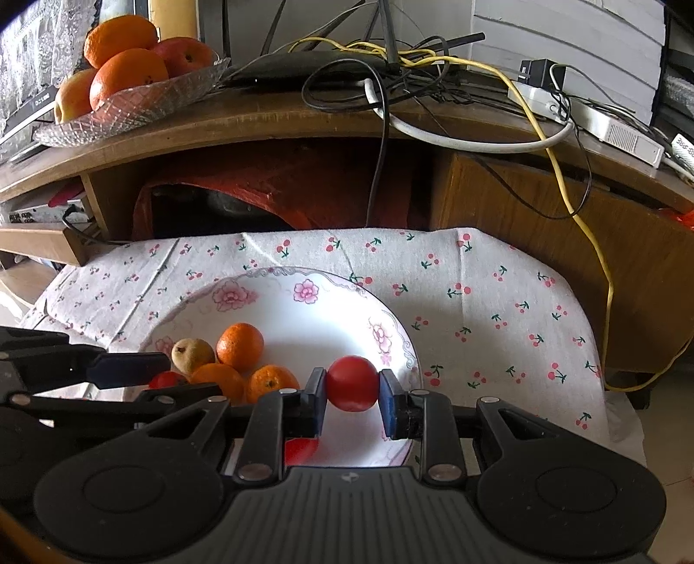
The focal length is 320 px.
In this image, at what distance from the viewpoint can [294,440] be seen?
0.496 ft

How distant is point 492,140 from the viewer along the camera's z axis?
208 millimetres

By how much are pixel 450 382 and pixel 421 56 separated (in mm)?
374

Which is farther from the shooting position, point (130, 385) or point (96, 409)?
point (130, 385)

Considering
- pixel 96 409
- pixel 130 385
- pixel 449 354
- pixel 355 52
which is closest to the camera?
pixel 96 409

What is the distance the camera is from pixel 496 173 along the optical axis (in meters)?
0.224

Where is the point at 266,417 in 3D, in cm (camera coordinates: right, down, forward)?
(-2.3, 3.1, 8.2)

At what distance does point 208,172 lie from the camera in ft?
1.100

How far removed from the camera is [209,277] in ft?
0.921

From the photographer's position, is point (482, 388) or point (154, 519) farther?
point (482, 388)

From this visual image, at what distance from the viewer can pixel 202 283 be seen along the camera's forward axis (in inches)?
10.85

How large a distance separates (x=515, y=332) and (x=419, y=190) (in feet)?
0.877

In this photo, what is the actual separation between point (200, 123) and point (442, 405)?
26.5 cm

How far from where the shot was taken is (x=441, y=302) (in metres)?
0.243

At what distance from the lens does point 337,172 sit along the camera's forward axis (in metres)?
0.357

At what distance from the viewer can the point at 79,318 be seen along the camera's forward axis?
244 mm

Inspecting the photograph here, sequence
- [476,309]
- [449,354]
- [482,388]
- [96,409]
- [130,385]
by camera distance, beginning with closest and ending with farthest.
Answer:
[96,409]
[130,385]
[482,388]
[449,354]
[476,309]

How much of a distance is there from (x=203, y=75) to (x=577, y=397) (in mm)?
413

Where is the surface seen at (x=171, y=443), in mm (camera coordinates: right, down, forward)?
(-40, 32, 60)

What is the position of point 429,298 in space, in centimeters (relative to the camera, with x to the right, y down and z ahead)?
(6.2, -0.2, 24.7)

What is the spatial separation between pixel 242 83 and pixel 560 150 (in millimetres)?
339

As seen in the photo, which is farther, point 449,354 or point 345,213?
point 345,213

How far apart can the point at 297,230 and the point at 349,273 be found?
9.2 cm
